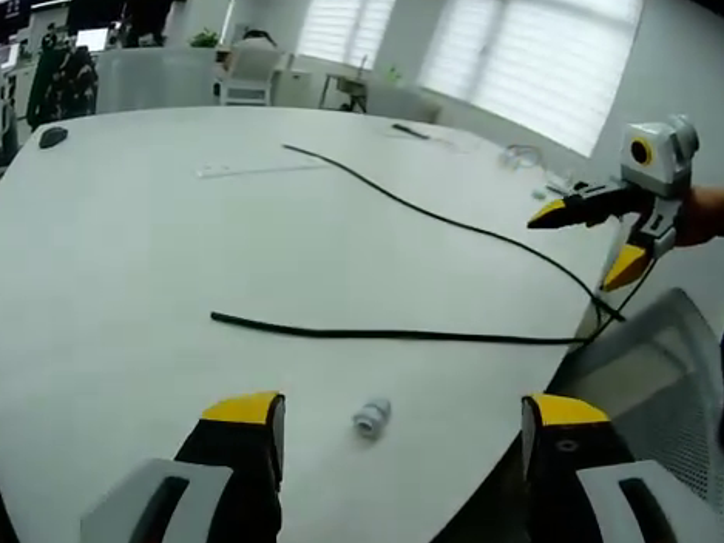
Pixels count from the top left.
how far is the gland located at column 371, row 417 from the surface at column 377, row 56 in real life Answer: about 376.3 cm
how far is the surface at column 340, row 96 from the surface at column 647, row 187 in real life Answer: about 348.9 cm
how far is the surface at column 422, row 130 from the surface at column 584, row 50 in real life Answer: about 164.6 cm
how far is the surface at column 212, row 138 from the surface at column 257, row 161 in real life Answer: about 18.6 cm
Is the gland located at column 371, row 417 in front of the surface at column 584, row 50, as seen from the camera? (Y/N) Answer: Y
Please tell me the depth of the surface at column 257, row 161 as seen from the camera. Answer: about 61.9 cm
